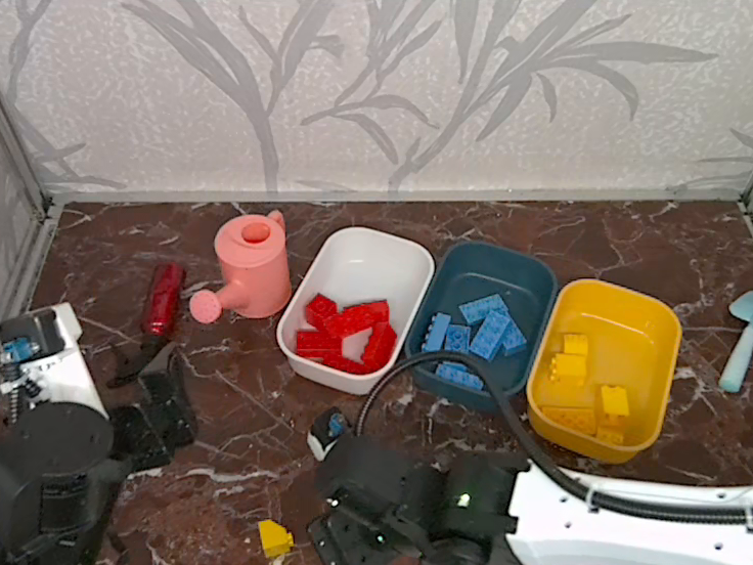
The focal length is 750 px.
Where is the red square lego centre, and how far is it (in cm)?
(320, 311), 104.0 cm
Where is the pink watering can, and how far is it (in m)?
(252, 248), 1.012 m
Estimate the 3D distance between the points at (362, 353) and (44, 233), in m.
0.58
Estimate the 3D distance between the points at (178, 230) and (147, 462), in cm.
67.7
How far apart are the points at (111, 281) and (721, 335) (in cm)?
88.9
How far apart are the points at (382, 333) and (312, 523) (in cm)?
37.3
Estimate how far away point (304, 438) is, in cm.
96.3
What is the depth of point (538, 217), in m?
1.21
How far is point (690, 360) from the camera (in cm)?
103.4
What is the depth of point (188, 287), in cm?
111.8
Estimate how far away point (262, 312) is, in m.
1.07
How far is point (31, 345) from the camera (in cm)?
50.2
